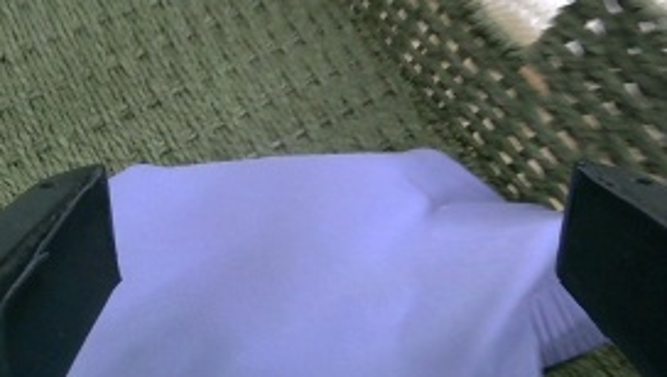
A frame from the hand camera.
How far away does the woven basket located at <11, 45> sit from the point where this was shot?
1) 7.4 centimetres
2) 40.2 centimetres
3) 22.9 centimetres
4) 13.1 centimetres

3

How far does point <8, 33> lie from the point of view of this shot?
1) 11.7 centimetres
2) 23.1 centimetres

2

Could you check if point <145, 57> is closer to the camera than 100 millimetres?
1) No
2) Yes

1

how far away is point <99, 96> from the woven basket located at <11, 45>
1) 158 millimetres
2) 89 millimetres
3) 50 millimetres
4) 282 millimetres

3

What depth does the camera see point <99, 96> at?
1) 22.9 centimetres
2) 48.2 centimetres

1

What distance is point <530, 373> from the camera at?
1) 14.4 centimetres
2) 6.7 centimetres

1

